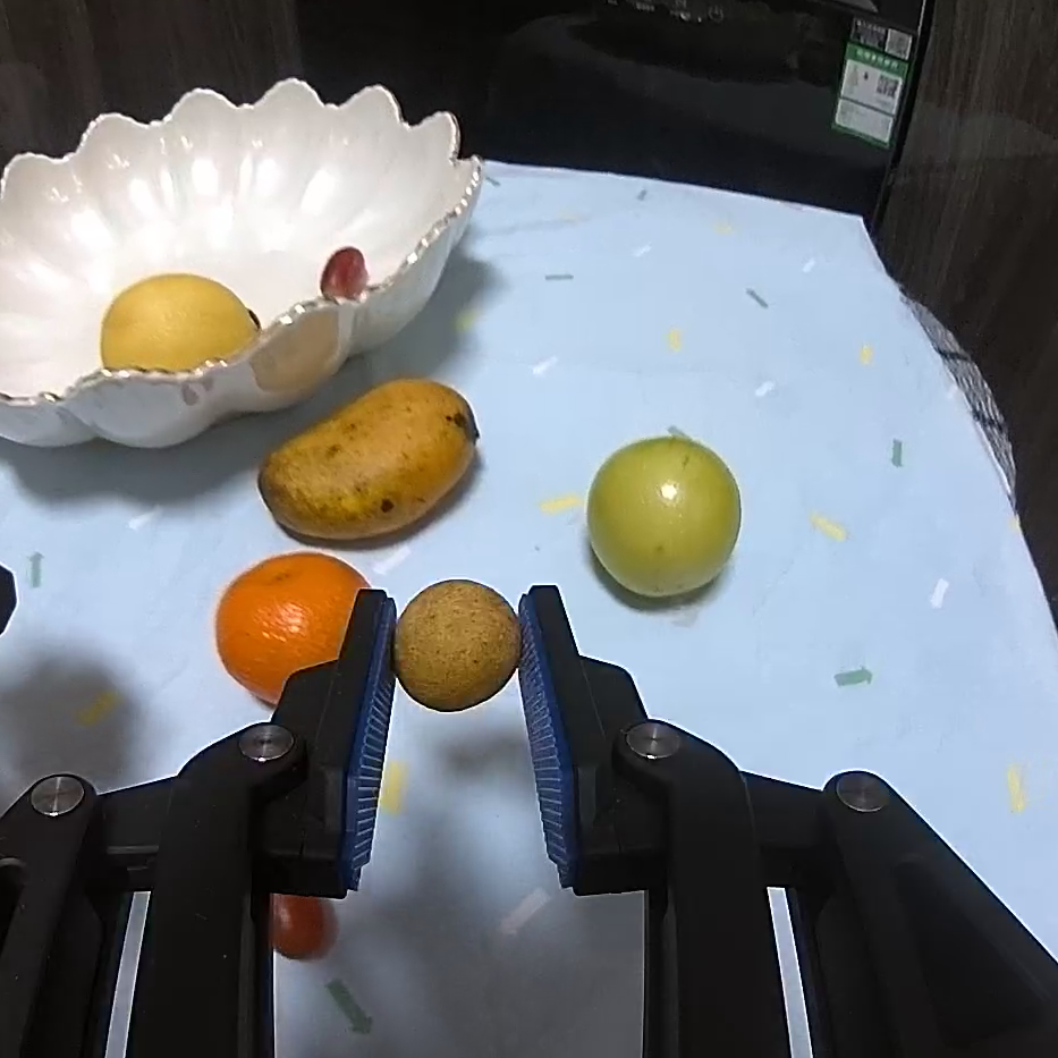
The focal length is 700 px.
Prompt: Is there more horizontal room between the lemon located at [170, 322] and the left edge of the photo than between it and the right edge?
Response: no

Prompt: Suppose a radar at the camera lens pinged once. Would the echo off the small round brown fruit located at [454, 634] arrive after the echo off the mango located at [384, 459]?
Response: no

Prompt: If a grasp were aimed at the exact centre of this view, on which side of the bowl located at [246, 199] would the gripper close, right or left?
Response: right

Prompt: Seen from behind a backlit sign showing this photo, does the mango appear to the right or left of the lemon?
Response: left

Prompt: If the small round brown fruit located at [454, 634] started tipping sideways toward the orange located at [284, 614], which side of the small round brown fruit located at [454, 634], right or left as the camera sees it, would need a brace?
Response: left

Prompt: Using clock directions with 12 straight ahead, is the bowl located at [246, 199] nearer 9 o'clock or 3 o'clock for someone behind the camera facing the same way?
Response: 9 o'clock

